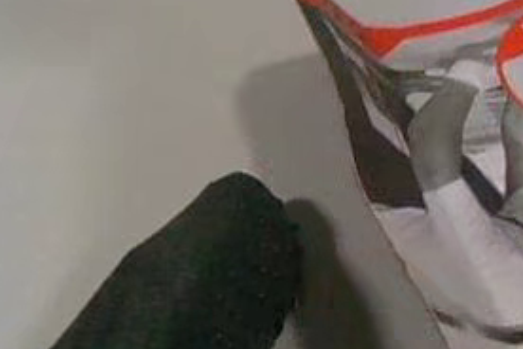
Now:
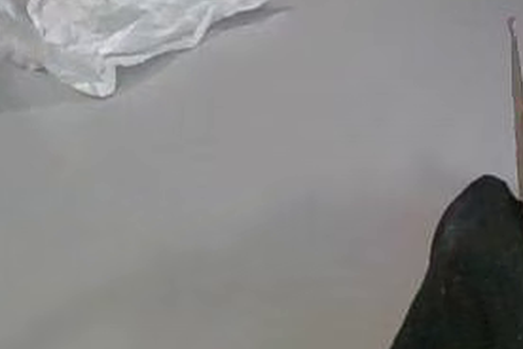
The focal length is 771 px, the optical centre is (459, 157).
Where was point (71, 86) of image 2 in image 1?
out of view
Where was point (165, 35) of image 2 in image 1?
out of view
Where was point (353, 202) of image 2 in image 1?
out of view
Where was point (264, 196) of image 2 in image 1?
out of view
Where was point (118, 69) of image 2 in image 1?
out of view
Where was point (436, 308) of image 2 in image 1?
on the gripper
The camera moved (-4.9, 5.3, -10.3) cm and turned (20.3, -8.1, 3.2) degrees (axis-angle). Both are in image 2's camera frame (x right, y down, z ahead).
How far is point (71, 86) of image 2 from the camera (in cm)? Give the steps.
Same point in image 1: out of view, so can't triangulate
Depth ≈ 27.0 cm
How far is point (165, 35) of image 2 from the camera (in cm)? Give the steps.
Same point in image 1: out of view, so can't triangulate
Depth ≈ 28.2 cm
